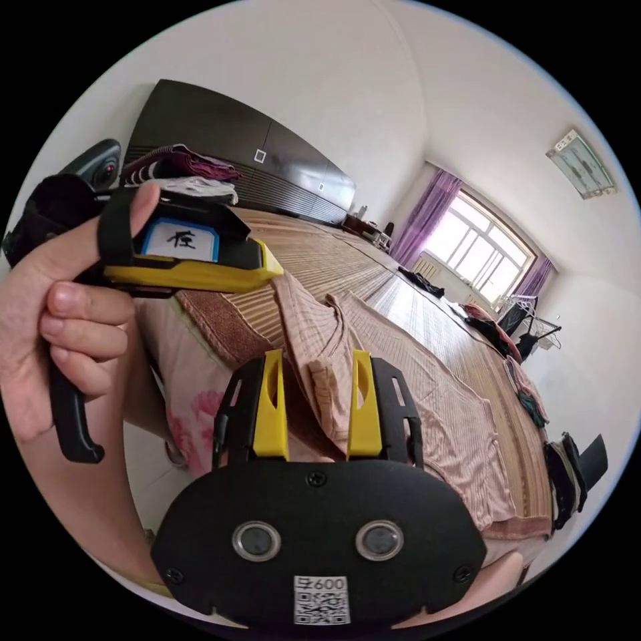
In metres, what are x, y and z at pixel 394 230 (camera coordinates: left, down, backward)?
(-1.624, -2.156, -3.637)

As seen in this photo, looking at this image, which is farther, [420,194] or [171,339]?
[420,194]

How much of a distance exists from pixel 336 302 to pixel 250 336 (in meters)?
0.247

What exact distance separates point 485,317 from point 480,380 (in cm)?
119.6

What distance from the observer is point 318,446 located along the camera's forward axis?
186 mm

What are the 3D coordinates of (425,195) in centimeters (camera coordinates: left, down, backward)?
(-222.0, -280.2, -304.1)

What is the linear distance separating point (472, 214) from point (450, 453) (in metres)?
4.892

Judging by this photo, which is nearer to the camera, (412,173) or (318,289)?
(318,289)

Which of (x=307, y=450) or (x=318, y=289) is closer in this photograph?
(x=307, y=450)

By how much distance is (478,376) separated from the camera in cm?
56.9

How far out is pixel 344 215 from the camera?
215.4 cm

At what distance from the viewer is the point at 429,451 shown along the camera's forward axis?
237 millimetres

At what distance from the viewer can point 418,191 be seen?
10.182ft

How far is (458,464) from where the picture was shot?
0.232 metres

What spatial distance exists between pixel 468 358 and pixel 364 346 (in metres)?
0.627

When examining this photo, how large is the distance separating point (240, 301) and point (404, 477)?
32.7 centimetres

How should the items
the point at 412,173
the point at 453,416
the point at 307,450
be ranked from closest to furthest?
the point at 307,450, the point at 453,416, the point at 412,173

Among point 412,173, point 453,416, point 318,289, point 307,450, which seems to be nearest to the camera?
point 307,450

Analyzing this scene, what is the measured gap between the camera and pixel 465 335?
92.7 cm

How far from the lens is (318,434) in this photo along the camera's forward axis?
0.640ft

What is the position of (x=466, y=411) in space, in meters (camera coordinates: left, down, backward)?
(-0.368, 0.212, -0.363)

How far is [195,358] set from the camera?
0.213m

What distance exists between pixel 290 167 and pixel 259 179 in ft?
1.013
